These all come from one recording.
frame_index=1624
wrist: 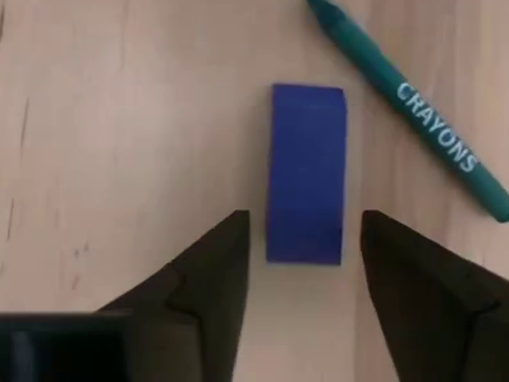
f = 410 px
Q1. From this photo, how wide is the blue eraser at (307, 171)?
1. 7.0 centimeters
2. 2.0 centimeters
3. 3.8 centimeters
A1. 2. 2.0 centimeters

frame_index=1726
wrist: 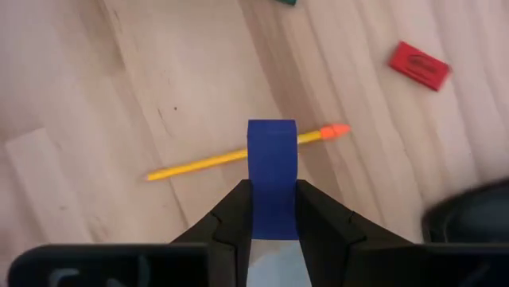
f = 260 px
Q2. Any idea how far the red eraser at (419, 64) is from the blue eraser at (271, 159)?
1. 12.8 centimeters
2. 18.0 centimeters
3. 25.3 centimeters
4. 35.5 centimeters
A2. 2. 18.0 centimeters

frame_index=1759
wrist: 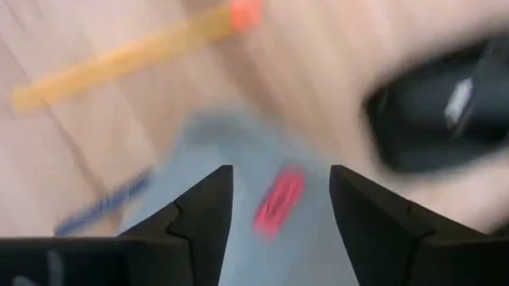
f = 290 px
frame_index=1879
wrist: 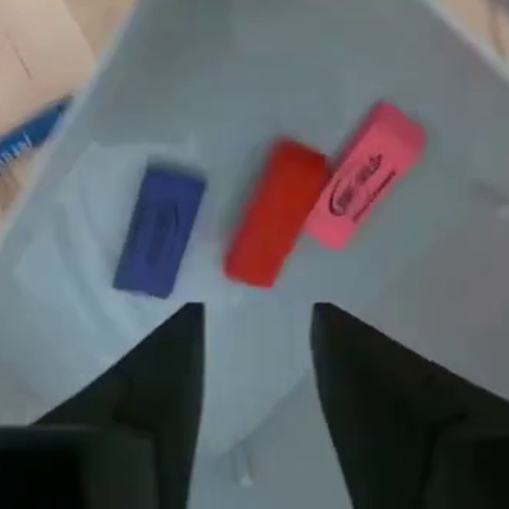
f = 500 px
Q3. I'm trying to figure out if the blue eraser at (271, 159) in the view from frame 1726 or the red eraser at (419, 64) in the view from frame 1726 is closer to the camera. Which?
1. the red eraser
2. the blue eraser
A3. 2. the blue eraser

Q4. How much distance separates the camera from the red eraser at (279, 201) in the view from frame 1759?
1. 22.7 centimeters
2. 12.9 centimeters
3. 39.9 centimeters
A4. 1. 22.7 centimeters

